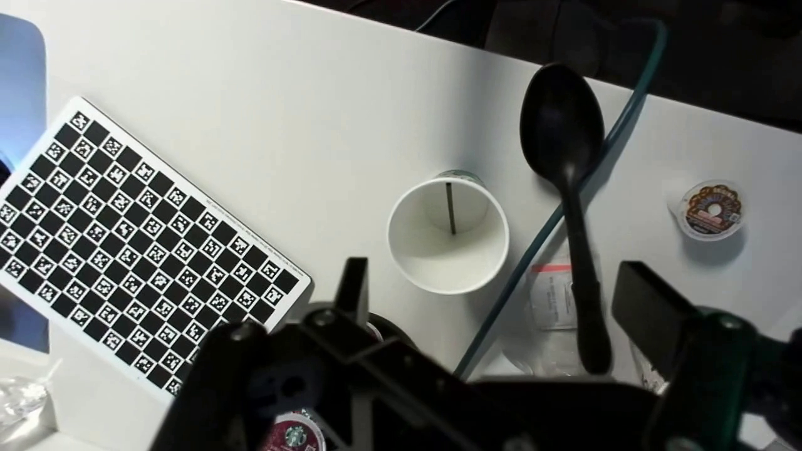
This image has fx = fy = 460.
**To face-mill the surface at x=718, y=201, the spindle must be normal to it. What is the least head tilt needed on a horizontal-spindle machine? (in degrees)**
Roughly 88°

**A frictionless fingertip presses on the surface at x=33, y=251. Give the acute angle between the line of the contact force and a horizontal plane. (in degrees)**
Roughly 72°

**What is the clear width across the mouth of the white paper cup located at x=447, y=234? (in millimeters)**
Roughly 80 millimeters

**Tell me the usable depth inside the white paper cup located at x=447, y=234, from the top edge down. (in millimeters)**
Roughly 103 millimeters

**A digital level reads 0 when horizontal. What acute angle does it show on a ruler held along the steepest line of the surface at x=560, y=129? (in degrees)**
Roughly 14°

